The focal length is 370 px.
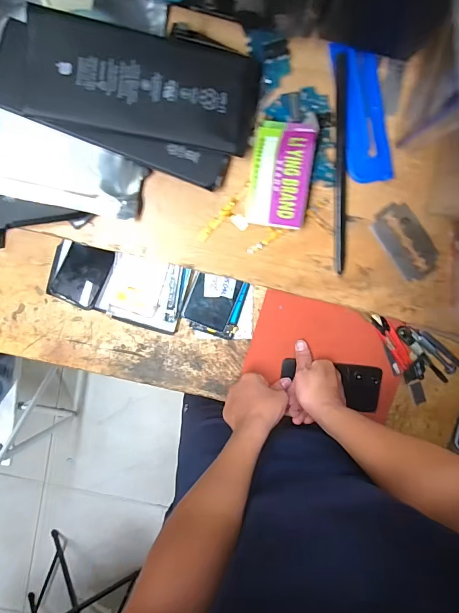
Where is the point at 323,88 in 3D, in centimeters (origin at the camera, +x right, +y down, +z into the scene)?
(4.6, -10.7, 18.2)

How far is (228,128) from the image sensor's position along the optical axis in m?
0.174

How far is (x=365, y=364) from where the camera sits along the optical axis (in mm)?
598

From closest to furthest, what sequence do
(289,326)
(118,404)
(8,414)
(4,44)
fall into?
(4,44)
(289,326)
(8,414)
(118,404)

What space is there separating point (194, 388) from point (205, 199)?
474mm

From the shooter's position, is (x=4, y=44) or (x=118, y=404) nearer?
(x=4, y=44)

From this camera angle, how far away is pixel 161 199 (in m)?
0.193

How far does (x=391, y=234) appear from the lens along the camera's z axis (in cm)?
19.4

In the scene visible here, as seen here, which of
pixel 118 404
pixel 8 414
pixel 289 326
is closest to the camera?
pixel 289 326

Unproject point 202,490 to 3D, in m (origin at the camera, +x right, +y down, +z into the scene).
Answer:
(-0.028, 0.195, 0.393)

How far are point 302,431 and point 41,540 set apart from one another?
4.523 ft

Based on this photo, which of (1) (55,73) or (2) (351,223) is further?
(2) (351,223)

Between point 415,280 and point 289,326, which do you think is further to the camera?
point 289,326

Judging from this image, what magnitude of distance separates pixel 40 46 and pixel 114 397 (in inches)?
52.73

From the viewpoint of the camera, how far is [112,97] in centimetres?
16.4

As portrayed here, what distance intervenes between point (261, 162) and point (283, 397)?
434 millimetres

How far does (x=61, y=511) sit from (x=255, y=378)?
4.247 feet

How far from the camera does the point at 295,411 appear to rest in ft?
1.867

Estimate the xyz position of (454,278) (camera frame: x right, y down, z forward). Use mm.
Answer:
(120, -15, 197)

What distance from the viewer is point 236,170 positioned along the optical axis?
7.44 inches

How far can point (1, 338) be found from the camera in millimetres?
610

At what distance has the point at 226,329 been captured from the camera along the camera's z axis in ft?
1.952

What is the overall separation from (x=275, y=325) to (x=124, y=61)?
18.72 inches
